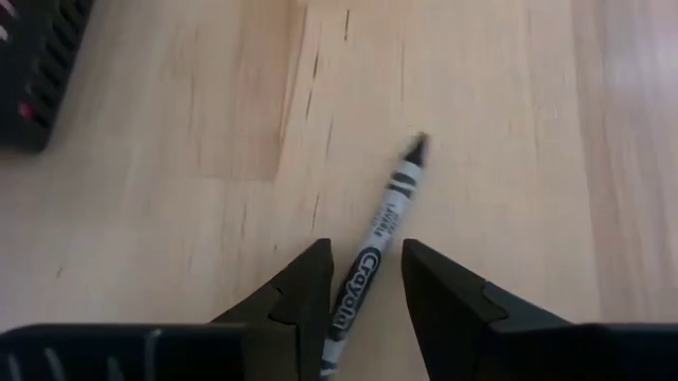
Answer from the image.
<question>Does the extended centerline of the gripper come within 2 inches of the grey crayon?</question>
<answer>Yes</answer>
